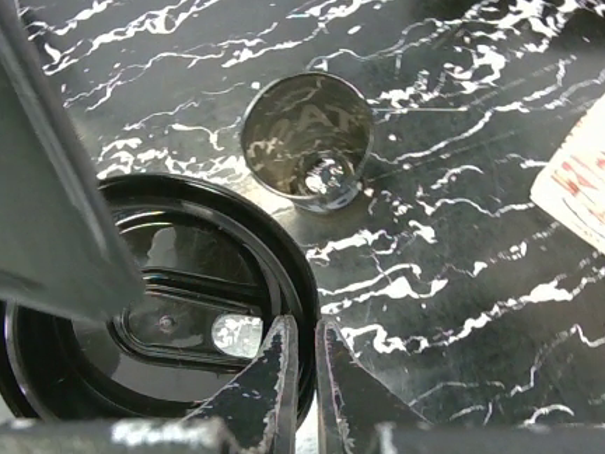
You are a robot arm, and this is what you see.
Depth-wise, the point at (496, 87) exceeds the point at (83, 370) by 280 millimeters.
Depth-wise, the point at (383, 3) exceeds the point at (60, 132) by 386 millimeters.
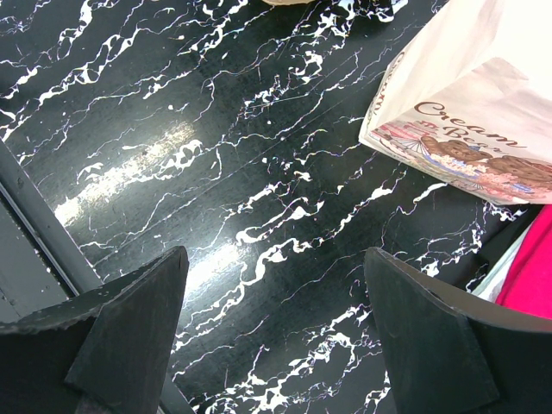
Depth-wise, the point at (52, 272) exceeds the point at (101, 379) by 344 millimeters.
